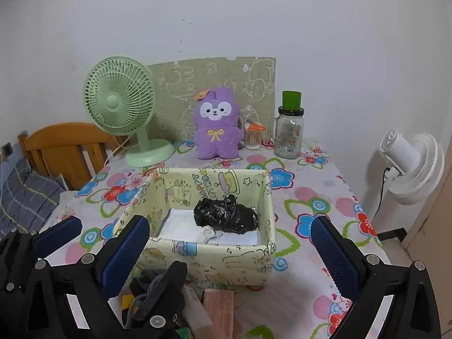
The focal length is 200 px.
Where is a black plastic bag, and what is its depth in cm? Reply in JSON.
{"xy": [226, 215], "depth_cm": 29.4}
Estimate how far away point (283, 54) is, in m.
0.534
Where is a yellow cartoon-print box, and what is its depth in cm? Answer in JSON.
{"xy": [168, 188], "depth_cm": 34.0}
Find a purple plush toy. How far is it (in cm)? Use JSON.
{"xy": [218, 137], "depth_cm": 53.5}
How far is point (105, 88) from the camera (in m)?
0.386
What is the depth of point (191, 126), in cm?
67.1
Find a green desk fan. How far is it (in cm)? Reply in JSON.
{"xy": [119, 91], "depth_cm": 39.2}
